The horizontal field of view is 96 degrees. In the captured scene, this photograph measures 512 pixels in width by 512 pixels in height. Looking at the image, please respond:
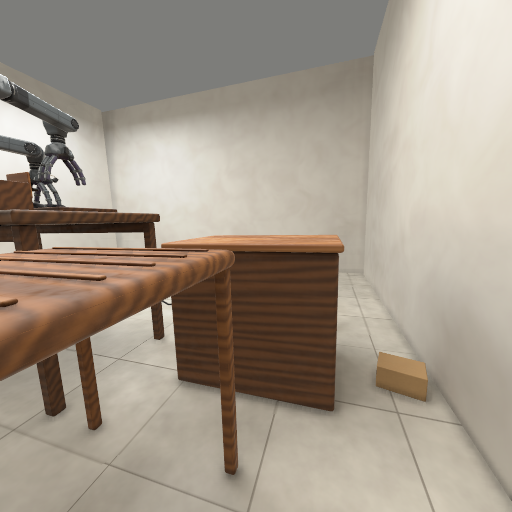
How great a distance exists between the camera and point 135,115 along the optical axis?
3.720 metres

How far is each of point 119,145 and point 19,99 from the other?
11.618 feet

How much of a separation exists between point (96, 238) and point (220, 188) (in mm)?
2238

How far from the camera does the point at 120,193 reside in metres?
4.042

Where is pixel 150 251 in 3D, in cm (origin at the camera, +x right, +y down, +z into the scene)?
(-26.3, -1.1, 57.7)

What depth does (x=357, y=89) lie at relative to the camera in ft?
9.143

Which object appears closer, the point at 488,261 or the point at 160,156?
the point at 488,261

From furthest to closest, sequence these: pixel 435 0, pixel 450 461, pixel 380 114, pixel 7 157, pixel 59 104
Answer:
pixel 59 104 → pixel 7 157 → pixel 380 114 → pixel 435 0 → pixel 450 461

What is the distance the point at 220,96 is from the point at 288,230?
213.1cm

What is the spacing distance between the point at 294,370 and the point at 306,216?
255.1cm

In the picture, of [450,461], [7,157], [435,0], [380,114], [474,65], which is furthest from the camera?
[7,157]

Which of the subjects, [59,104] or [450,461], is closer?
[450,461]

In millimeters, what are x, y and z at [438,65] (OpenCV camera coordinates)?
(835, -872, 1058)

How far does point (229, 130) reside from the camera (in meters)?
3.315

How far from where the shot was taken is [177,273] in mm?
361

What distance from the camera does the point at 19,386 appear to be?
1073 mm

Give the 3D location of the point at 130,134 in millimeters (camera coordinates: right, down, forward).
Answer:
(-2064, -1998, 3801)

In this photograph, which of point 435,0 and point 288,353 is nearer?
point 288,353

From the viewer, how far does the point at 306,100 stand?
2966mm

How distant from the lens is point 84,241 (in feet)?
11.875

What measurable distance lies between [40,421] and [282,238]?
3.913 ft

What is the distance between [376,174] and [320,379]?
7.252 ft

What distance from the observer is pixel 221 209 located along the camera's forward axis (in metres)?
3.536
